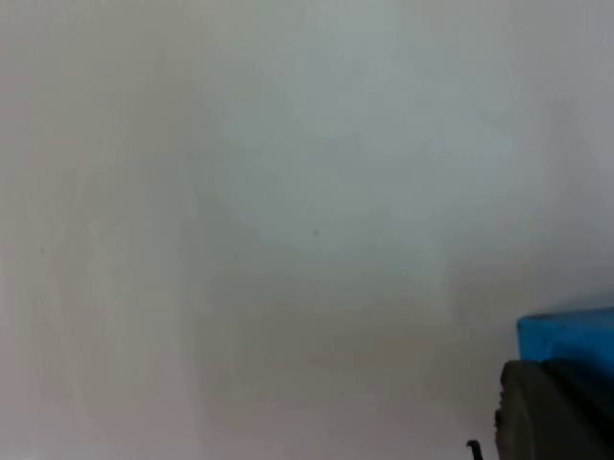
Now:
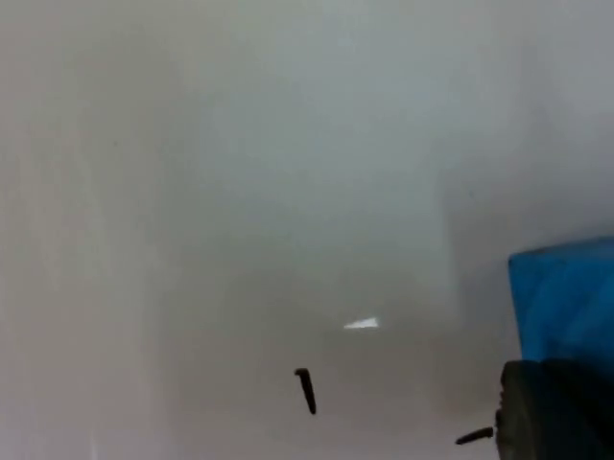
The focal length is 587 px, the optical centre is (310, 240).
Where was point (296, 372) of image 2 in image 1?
[465, 439]
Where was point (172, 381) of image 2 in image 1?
[356, 443]
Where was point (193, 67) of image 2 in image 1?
[377, 161]
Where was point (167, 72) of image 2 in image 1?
[356, 165]
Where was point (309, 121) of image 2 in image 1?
[476, 208]
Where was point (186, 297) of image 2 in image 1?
[369, 366]
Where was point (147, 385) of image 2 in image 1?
[335, 446]
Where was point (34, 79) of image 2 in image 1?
[248, 172]
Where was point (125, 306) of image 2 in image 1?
[317, 372]
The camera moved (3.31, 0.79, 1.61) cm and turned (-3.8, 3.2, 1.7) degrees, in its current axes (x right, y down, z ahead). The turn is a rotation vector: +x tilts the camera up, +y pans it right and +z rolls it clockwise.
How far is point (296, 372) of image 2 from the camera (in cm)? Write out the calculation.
Match in image 1: (465, 439)
Lens distortion: small
Without the rotation = (465, 439) rotated by (3.8, -3.2, -1.7) degrees = (433, 390)
Shift in x = 433 - 296 = 137 px
Pixels from centre = 433 - 310 = 123 px
Depth = (focal length × move right - pixels from centre × move ahead) / shift = (587 × 3.31 - 123 × 1.61) / 137 = (1942.97 - 198.03) / 137 = 1744.94 / 137 = 12.7 cm
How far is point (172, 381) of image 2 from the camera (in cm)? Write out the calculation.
Match in image 1: (356, 443)
Lens distortion: small
Without the rotation = (356, 443) rotated by (3.8, -3.2, -1.7) degrees = (328, 399)
Shift in x = 328 - 172 = 156 px
Pixels from centre = 328 - 310 = 18 px
Depth = (focal length × move right - pixels from centre × move ahead) / shift = (587 × 3.31 - 18 × 1.61) / 156 = (1942.97 - 28.98) / 156 = 1913.99 / 156 = 12.3 cm
